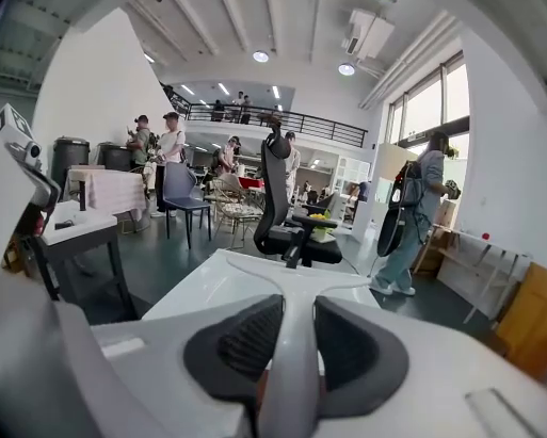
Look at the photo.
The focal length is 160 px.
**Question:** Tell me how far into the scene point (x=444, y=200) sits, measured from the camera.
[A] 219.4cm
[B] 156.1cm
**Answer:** [B]

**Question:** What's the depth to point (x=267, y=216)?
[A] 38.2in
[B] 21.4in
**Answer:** [A]

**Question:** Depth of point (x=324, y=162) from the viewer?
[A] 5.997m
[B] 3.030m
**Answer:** [A]

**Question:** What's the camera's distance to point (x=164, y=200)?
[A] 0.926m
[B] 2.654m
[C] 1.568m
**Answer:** [C]

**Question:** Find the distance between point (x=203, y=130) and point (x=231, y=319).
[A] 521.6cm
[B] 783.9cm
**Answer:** [B]

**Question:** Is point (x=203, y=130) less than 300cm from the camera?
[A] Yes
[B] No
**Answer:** [B]

